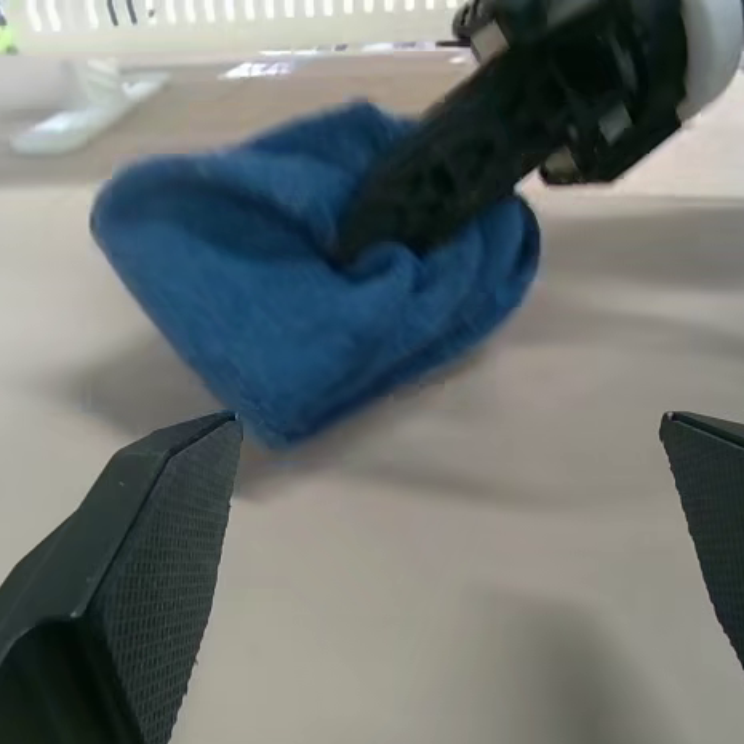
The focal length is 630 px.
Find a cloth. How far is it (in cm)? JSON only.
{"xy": [218, 239], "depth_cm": 15.0}
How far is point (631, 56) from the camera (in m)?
0.15
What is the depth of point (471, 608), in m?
0.11
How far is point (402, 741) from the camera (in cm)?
9.6
